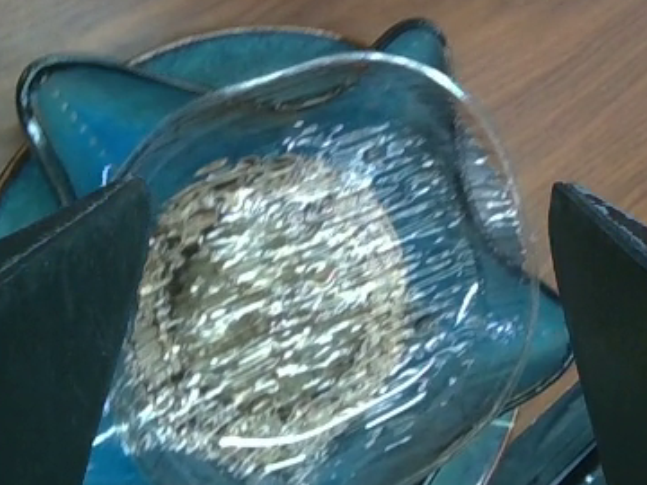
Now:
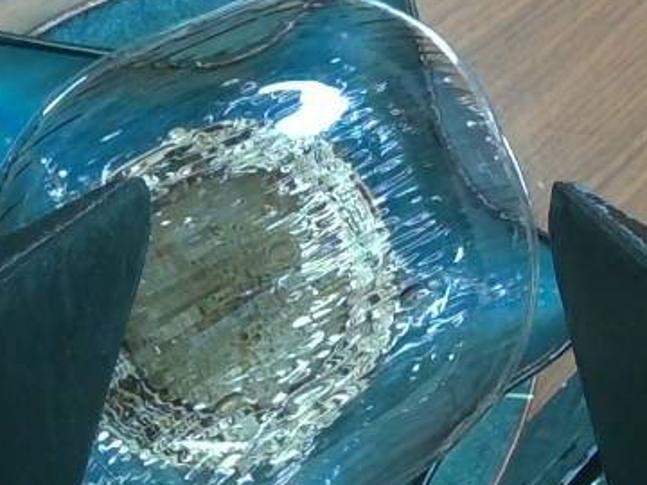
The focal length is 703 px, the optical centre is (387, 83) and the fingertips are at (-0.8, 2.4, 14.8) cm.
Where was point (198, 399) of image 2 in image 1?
[233, 398]
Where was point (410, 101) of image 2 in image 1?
[441, 156]
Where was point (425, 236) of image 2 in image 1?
[441, 273]
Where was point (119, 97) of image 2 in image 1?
[210, 129]
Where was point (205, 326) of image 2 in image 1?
[244, 334]
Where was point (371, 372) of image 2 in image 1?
[379, 390]
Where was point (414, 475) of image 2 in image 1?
[415, 480]
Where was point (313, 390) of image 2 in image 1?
[329, 401]
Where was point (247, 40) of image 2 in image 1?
[318, 90]
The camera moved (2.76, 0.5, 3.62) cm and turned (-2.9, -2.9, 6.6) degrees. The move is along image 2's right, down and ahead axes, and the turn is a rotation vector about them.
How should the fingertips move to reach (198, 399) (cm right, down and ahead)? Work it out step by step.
In image 1: (233, 398)
Lens distortion: small
With the camera's turn undone = (233, 398) rotated by (2.9, 2.9, -6.6) degrees = (307, 367)
Parallax in x = 307 - 198 = 109 px
Pixels from centre = 307 - 387 = -80 px
Depth = (focal length × move right - pixels from centre × move ahead) / parallax = (703 × 2.76 - (-80) × 3.62) / 109 = (1940.28 - (-289.6)) / 109 = 2229.88 / 109 = 20.5 cm
Right of the camera = (x - centre x) × depth / focal length = (198 - 387) × 20.5 / 703 = -5.5 cm
Down from the camera = (y - centre y) × depth / focal length = (399 - 83) × 20.5 / 703 = 9.2 cm
From the fingertips = (right, down, depth) - fingertips = (-5.5, 9.2, 20.5) - (-0.8, 2.4, 14.8) = (-4.7, 6.8, 5.7) cm
If I closed now, would that point be between the fingertips? no
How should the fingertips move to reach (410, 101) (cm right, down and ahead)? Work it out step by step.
In image 1: (441, 156)
Lens distortion: small
With the camera's turn undone = (441, 156) rotated by (2.9, 2.9, -6.6) degrees = (483, 112)
Parallax in x = 483 - 410 = 73 px
Pixels from centre = 483 - 387 = 96 px
Depth = (focal length × move right - pixels from centre × move ahead) / parallax = (703 × 2.76 - 96 × 3.62) / 73 = (1940.28 - 347.52) / 73 = 1592.76 / 73 = 21.8 cm
Right of the camera = (x - centre x) × depth / focal length = (410 - 387) × 21.8 / 703 = 0.7 cm
Down from the camera = (y - centre y) × depth / focal length = (101 - 83) × 21.8 / 703 = 0.6 cm
From the fingertips = (right, down, depth) - fingertips = (0.7, 0.6, 21.8) - (-0.8, 2.4, 14.8) = (1.5, -1.8, 7.0) cm
If I closed now, would that point be between the fingertips? no
